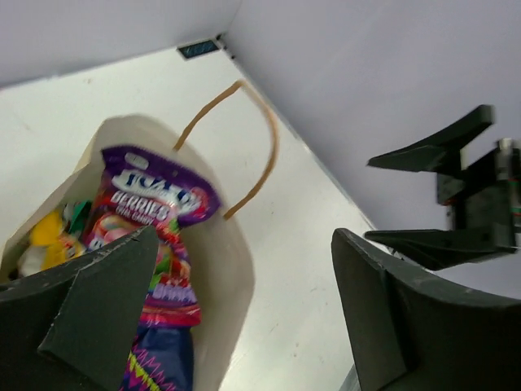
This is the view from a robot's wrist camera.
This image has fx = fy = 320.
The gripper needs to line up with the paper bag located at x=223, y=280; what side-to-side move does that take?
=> 0.023 m to the left
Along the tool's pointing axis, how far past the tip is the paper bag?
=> about 0.044 m
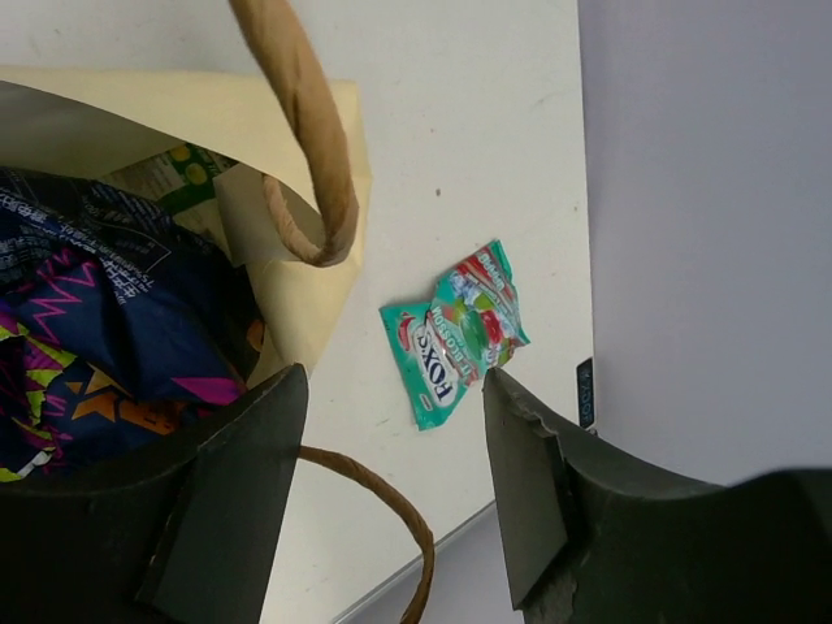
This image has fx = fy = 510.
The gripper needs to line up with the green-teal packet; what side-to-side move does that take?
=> 0.037 m to the right
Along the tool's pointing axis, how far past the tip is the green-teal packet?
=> about 0.219 m
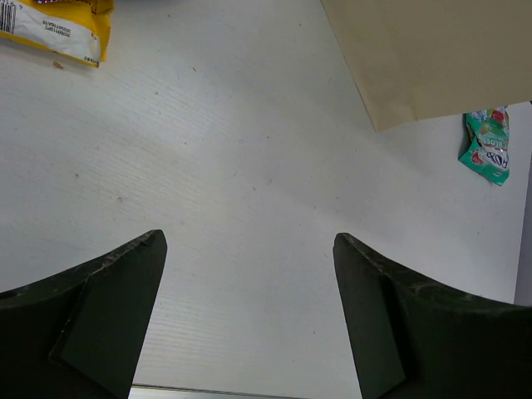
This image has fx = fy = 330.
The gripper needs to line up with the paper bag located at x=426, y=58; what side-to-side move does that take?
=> 0.180 m to the right
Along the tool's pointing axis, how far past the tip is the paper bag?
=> about 0.256 m
